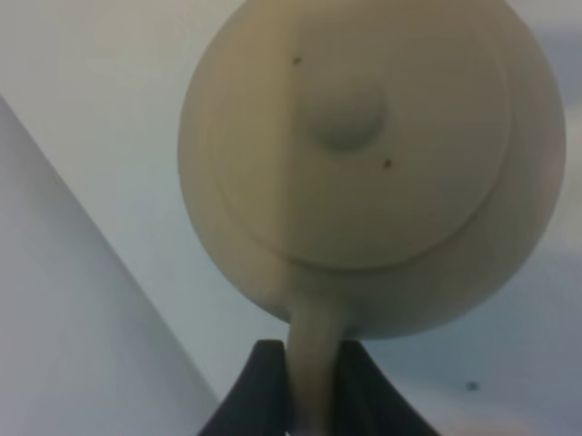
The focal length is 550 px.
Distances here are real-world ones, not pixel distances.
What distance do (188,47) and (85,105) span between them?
0.084 meters

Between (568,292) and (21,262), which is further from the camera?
(21,262)

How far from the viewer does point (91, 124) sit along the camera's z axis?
1.128 feet

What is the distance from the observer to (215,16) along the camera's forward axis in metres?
0.286

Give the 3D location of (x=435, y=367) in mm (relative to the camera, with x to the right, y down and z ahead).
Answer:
(80, 84, 306)

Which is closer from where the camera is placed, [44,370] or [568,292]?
[568,292]

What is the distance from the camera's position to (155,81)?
1.025 feet

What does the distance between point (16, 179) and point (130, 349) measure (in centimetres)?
13.7

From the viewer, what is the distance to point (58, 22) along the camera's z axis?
1.041 ft

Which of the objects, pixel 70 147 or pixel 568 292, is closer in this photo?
pixel 568 292

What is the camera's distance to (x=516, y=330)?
0.270 meters

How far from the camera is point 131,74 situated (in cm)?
31.5

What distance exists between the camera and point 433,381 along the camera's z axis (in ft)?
1.017

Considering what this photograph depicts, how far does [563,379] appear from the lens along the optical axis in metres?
0.266

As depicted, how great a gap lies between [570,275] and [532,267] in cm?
1.6

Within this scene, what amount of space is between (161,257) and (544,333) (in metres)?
0.227

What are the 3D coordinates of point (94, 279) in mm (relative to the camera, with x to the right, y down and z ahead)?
(-133, 44, 377)

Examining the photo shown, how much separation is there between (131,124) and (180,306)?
4.74 inches

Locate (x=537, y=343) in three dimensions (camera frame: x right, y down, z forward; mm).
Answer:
(118, 61, 266)

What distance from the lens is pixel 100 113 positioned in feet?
1.106
